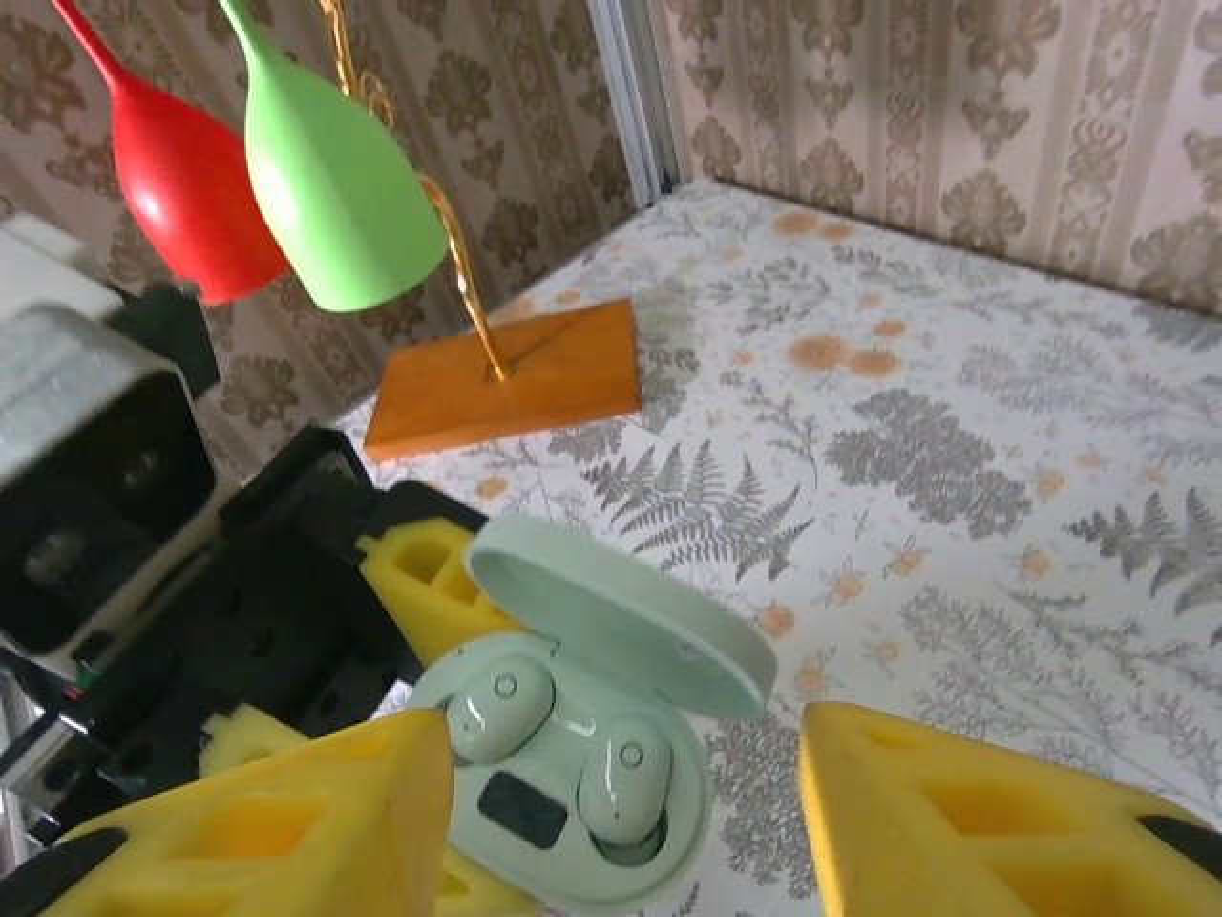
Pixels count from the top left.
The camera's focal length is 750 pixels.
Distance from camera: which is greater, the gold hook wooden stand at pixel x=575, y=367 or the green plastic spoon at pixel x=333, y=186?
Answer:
the gold hook wooden stand
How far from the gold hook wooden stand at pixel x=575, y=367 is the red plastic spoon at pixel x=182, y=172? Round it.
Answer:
28 centimeters
